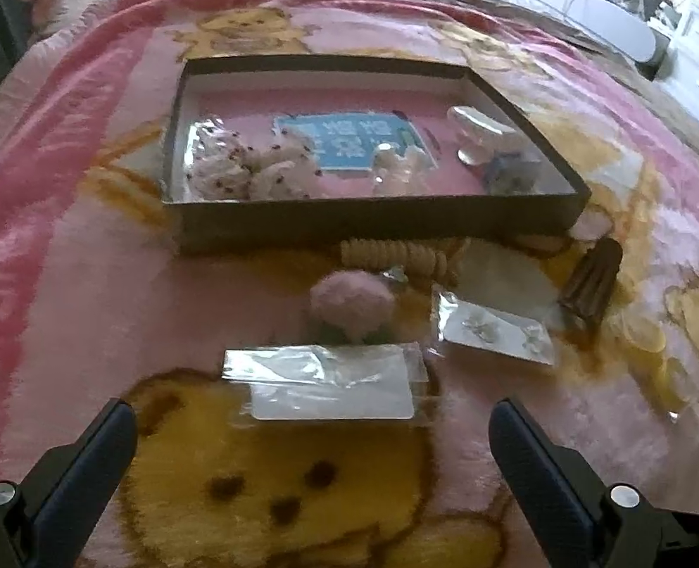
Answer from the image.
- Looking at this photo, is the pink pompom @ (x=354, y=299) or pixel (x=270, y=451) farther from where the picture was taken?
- The pink pompom @ (x=354, y=299).
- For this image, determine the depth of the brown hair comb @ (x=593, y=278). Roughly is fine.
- 274 mm.
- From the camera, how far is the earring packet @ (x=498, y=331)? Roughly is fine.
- 218 mm.
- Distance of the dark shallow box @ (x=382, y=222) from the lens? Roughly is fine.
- 256 mm.
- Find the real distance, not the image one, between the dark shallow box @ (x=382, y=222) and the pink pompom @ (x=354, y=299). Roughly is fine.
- 71 mm.
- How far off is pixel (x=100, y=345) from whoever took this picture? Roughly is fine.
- 194 mm.
